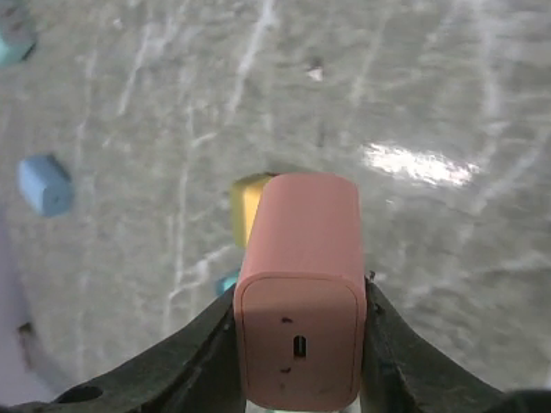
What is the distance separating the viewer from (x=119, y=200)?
1.511ft

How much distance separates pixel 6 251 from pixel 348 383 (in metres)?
0.73

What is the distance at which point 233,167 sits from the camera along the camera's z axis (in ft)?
1.12

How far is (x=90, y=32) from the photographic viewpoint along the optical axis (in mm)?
411

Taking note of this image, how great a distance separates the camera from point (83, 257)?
550 millimetres

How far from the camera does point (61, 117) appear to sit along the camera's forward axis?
0.49m

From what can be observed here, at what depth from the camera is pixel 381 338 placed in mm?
97

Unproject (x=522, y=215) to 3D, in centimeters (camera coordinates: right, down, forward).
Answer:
(10.3, 0.4, 21.8)

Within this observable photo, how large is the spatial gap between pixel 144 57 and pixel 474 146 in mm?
237

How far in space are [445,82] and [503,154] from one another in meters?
0.04

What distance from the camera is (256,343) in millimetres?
117

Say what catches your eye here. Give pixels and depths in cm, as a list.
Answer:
- plug (298, 241): 11.9 cm

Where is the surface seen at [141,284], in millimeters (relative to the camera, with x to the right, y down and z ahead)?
(-115, 68, 483)

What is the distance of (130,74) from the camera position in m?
0.39

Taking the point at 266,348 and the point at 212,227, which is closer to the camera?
the point at 266,348

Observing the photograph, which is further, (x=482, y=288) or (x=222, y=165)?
(x=222, y=165)

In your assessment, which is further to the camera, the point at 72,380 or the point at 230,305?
the point at 72,380

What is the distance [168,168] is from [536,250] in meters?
0.26
